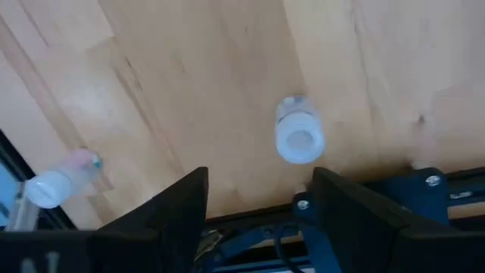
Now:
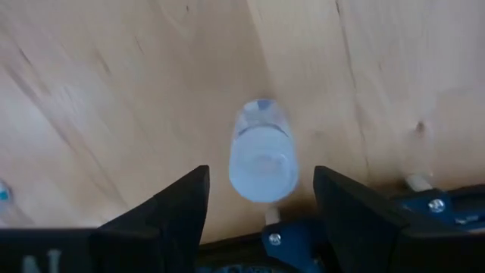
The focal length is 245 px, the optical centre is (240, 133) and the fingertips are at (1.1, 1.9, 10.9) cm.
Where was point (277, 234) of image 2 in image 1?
[304, 201]
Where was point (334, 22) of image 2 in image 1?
[350, 27]
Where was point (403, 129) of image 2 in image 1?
[407, 121]
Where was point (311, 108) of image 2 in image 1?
[334, 102]
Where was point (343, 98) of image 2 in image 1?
[359, 94]
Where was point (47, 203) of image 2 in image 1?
[126, 172]
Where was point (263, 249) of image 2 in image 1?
[293, 212]
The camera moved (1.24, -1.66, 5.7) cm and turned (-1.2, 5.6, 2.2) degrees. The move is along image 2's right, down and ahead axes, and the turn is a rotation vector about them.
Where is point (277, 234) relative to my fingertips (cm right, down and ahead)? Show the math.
In image 1: (304, 201)
Lens distortion: small
Corrected for the turn = (304, 201) rotated by (1.2, -5.6, -2.2) degrees = (281, 192)
Disparity in y = 192 - 234 = -42 px
Pixels from centre = 192 - 133 = 59 px
Depth = (focal length * move down - pixels from centre * move ahead) / disparity = (245 * (-1.66) - 59 * 5.7) / (-42) = (-406.7 - 336.3) / (-42) = -743 / (-42) = 17.7 cm
Right of the camera = (x - centre x) * depth / focal length = (277 - 240) * 17.7 / 245 = 2.7 cm
Down from the camera = (y - centre y) * depth / focal length = (234 - 133) * 17.7 / 245 = 7.3 cm
Offset = (right, down, depth) - fingertips = (2.7, 7.3, 17.7) - (1.1, 1.9, 10.9) = (1.6, 5.4, 6.8) cm
Would closing now pinch that exact spot? no
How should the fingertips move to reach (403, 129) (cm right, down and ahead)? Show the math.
In image 1: (407, 121)
Lens distortion: small
Corrected for the turn = (407, 121) rotated by (1.2, -5.6, -2.2) degrees = (374, 111)
Disparity in x = 374 - 403 = -29 px
Pixels from centre = 374 - 240 = 134 px
Depth = (focal length * move right - pixels from centre * move ahead) / disparity = (245 * 1.24 - 134 * 5.7) / (-29) = (303.8 - 763.8) / (-29) = -460 / (-29) = 15.9 cm
Right of the camera = (x - centre x) * depth / focal length = (403 - 240) * 15.9 / 245 = 10.6 cm
Down from the camera = (y - centre y) * depth / focal length = (129 - 133) * 15.9 / 245 = -0.3 cm
Offset = (right, down, depth) - fingertips = (10.6, -0.3, 15.9) - (1.1, 1.9, 10.9) = (9.5, -2.2, 5.0) cm
Would closing now pinch that exact spot? no
